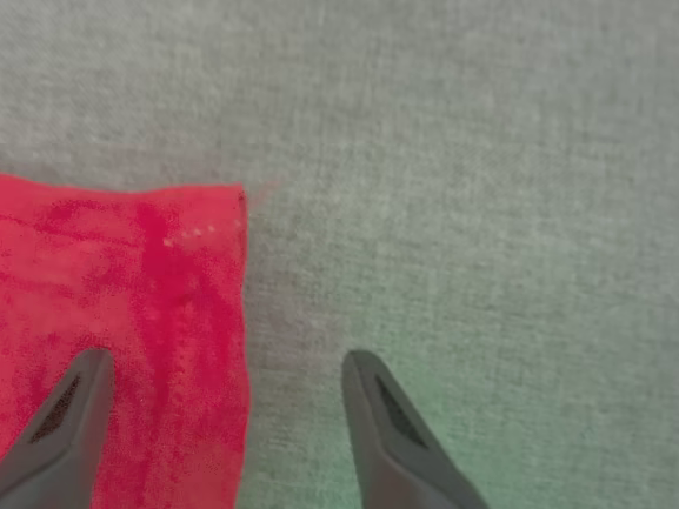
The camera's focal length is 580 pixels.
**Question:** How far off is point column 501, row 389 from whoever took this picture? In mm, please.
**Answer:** About 128 mm from the camera.

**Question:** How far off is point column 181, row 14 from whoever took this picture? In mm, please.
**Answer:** About 126 mm from the camera.

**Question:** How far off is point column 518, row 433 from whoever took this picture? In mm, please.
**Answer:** About 128 mm from the camera.

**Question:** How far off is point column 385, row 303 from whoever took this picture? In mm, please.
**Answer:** About 125 mm from the camera.

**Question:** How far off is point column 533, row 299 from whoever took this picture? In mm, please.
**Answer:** About 135 mm from the camera.

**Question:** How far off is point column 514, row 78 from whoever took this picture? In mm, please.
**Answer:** About 146 mm from the camera.

